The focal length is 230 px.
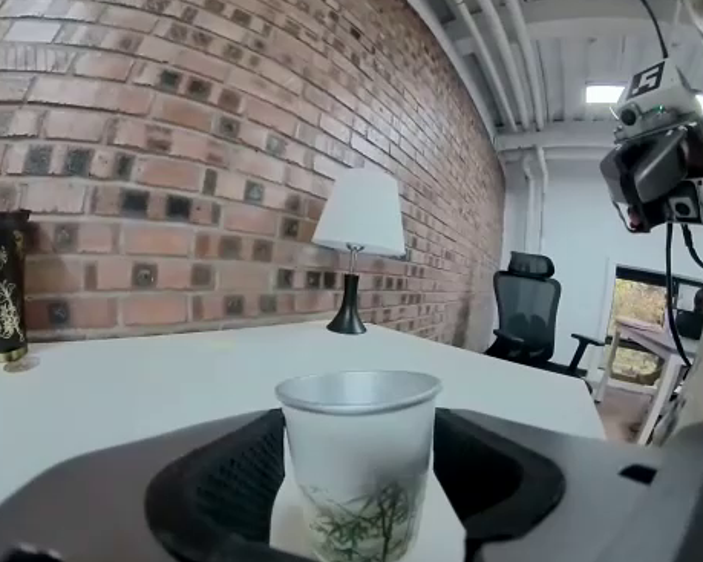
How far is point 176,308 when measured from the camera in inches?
14.39

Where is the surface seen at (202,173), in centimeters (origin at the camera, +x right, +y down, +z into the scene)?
(-27.6, -20.5, 37.7)

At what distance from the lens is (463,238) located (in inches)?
55.90

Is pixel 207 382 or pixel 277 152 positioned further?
pixel 277 152

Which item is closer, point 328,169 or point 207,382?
point 207,382

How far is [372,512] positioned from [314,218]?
579 mm

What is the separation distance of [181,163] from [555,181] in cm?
331.7

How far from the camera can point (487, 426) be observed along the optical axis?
0.194 feet

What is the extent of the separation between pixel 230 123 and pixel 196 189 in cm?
15.5

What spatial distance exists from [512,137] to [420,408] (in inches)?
113.88

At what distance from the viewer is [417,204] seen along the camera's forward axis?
0.942 m

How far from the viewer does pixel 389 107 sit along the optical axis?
74.8cm

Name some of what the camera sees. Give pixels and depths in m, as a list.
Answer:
- cup (360, 467): 0.060 m

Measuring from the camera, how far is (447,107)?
112.5 cm

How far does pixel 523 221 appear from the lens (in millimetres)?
2486

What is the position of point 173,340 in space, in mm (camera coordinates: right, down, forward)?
(-305, 96, 332)

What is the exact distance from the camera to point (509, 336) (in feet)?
3.336

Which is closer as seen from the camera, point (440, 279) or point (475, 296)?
point (440, 279)
